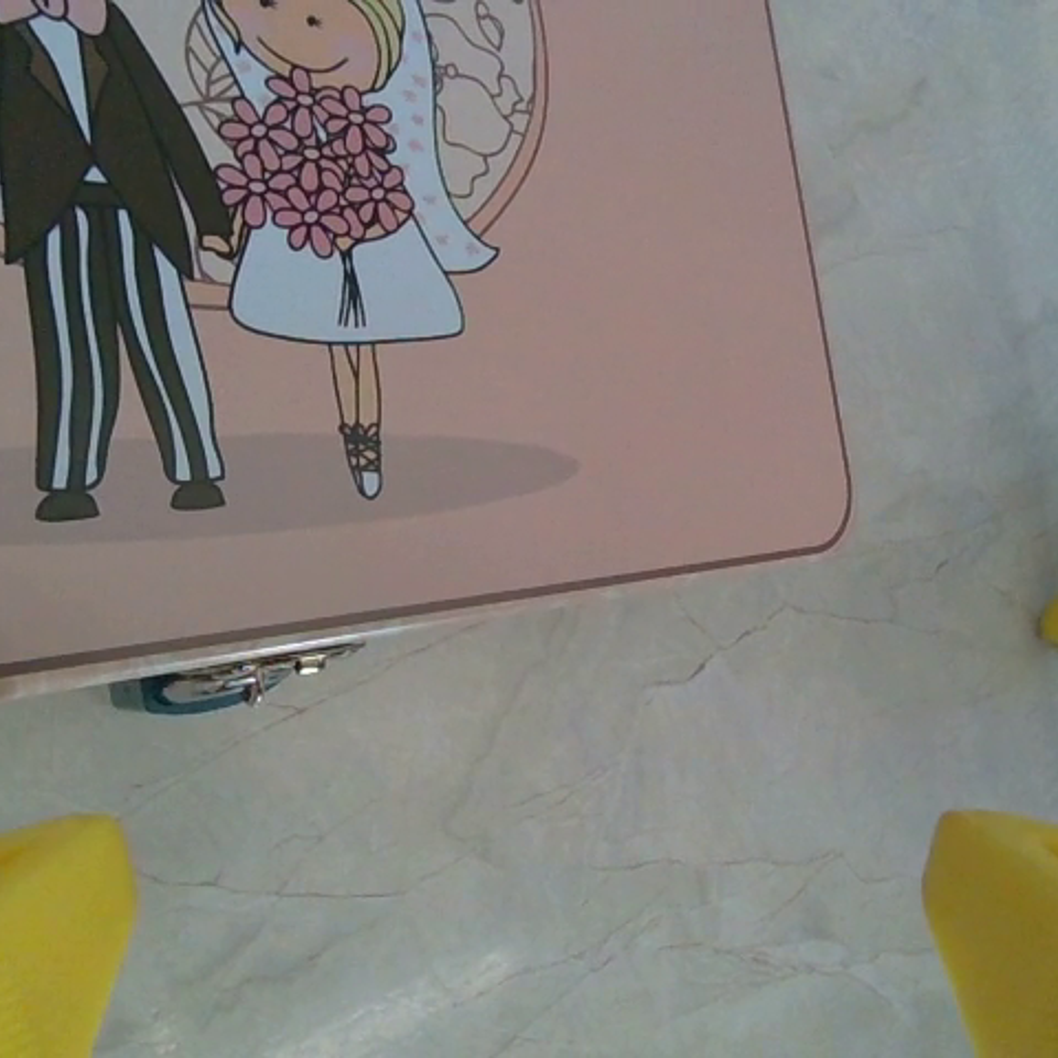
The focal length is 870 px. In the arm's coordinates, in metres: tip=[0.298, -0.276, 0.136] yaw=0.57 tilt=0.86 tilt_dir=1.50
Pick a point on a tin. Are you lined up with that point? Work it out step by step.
Tin: pixel (666, 331)
Going straight down, the gripper lands at: (219, 785)
Gap right in the picture ≈ 0.049 m
Gap up in the picture ≈ 0.082 m
Picture right, in the arm's axes = (cos(yaw), sin(yaw)) = (cos(0.57), sin(0.57)) = (0.842, 0.540)
Picture up, in the arm's axes = (-sin(yaw), cos(yaw)) = (-0.540, 0.842)
Move = gap right × picture right + gap up × picture up = 0.049 × (0.842, 0.540) + 0.082 × (-0.540, 0.842) = (-0.003, 0.096) m
Goal = tip + move = (0.298, -0.276) + (-0.003, 0.096) = (0.295, -0.180) m
Length of the move = √((-0.003)² + 0.096²) = 0.096 m
Lined up (within 0.02 m)? 0.096 ≥ 0.02, so no
